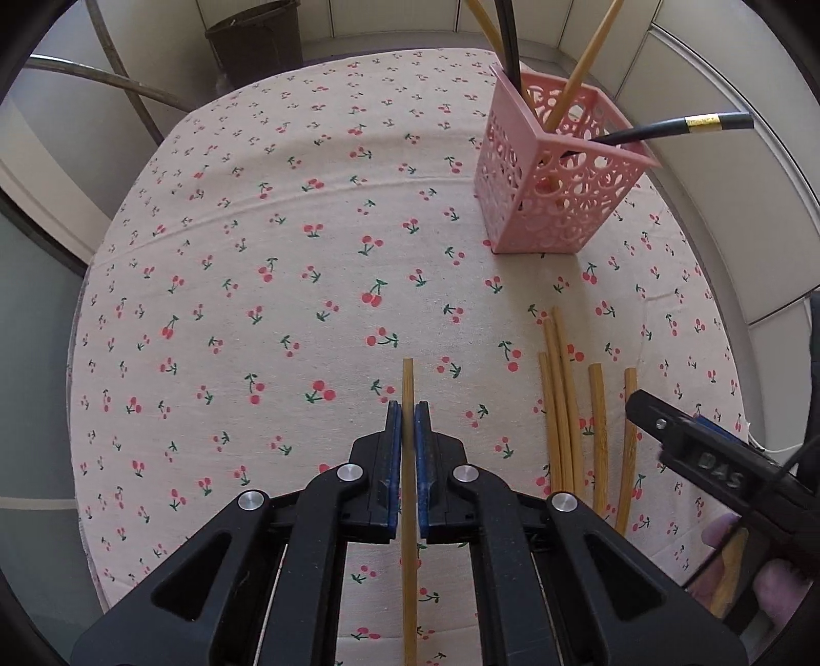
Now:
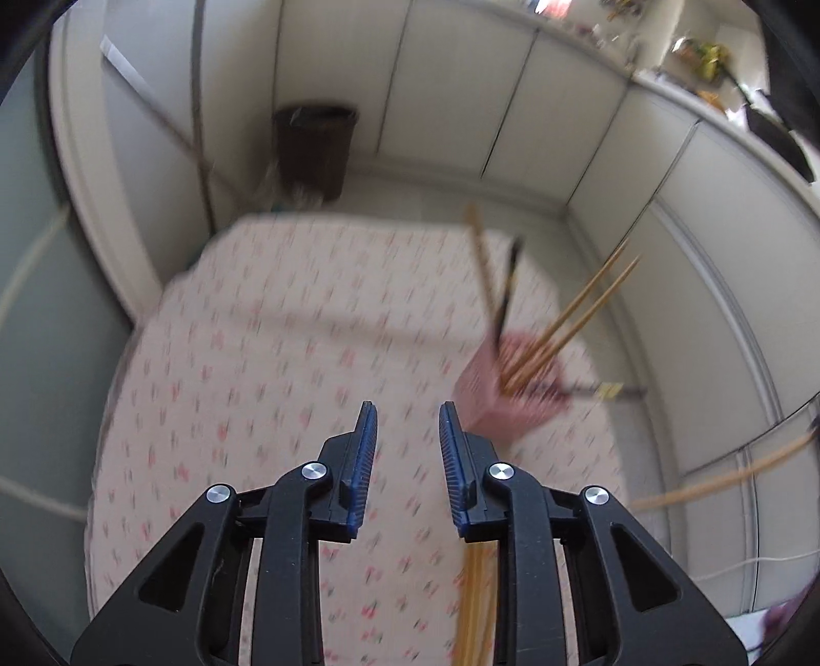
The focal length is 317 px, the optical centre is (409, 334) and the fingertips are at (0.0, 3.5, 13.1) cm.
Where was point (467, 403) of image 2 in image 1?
[498, 195]
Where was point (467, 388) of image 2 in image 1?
[494, 173]
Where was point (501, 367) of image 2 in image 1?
[536, 114]
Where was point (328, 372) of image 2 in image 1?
[291, 209]
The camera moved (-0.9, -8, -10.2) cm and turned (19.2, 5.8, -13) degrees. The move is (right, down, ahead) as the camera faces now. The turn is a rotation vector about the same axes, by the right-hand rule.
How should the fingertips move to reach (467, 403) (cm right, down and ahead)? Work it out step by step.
Match in image 1: (498, 195)
Lens distortion: too large to triangulate
Estimated depth: about 29.1 cm
Right of the camera: about 5.4 cm
Down from the camera: about 6.6 cm
Offset = (right, down, depth) - fingertips = (5.4, 6.6, 29.1) - (0.0, 3.5, 13.1) = (5.4, 3.1, 16.0) cm
Between the fingers? no
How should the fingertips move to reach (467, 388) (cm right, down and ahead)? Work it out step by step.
Match in image 1: (494, 173)
Lens distortion: too large to triangulate
Estimated depth: about 29.9 cm
Right of the camera: about 5.6 cm
Down from the camera: about 5.2 cm
Offset = (right, down, depth) - fingertips = (5.6, 5.2, 29.9) - (0.0, 3.5, 13.1) = (5.6, 1.7, 16.8) cm
Between the fingers? no
